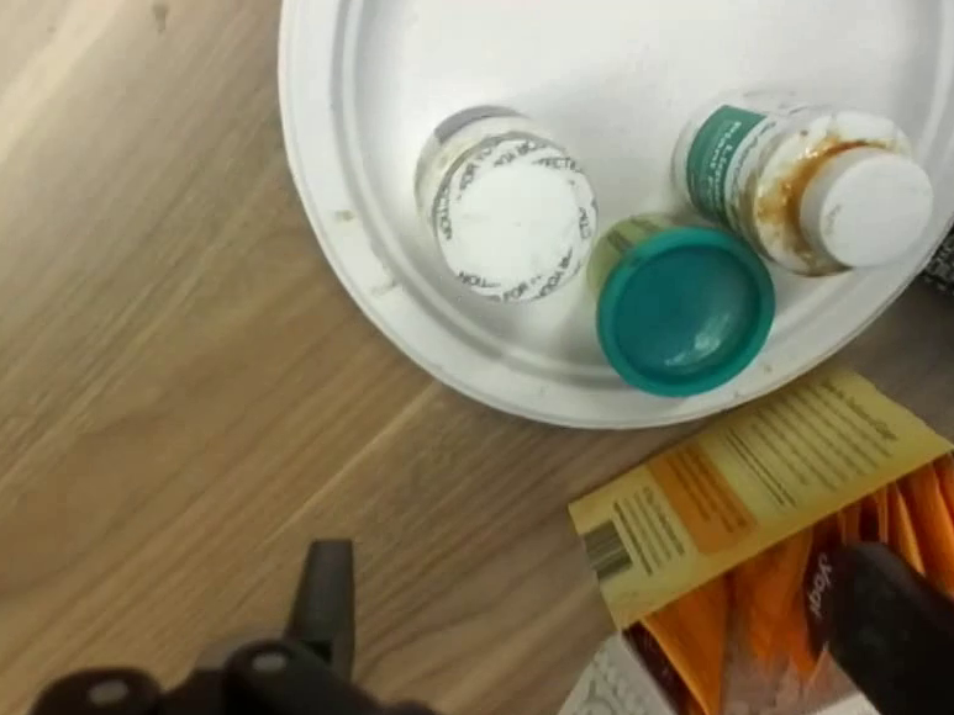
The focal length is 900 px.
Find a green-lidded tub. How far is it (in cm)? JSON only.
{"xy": [686, 312], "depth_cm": 26.5}
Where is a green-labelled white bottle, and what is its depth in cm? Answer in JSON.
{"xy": [725, 154], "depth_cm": 25.1}
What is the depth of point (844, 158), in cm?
21.0
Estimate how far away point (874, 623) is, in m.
0.146
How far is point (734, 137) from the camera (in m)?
0.250
